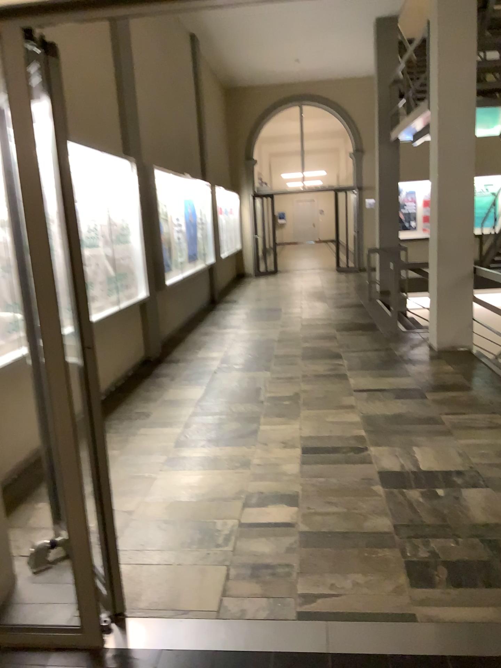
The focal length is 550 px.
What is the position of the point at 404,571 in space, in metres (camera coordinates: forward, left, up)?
(2.30, -0.64, -1.01)

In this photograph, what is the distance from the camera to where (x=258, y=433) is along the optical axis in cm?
390

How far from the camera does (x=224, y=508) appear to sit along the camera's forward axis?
2904mm

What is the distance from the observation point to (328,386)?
476 centimetres

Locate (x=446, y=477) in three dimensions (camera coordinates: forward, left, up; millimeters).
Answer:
(3094, -1097, -841)

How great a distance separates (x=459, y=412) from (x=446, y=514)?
1471 millimetres

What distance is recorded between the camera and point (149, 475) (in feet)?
11.0

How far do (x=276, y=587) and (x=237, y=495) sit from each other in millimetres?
806

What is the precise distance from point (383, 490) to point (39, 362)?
6.52 feet

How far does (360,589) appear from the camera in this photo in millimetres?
2205

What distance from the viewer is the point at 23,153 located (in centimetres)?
173

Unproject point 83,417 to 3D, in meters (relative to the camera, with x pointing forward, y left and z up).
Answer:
(2.01, 0.60, -0.33)

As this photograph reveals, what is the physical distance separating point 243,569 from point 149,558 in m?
0.43

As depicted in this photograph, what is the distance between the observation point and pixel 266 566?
2.40 meters

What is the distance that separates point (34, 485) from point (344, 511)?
5.02ft

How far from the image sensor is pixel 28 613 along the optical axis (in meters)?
2.18

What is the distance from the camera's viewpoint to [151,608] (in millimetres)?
2170
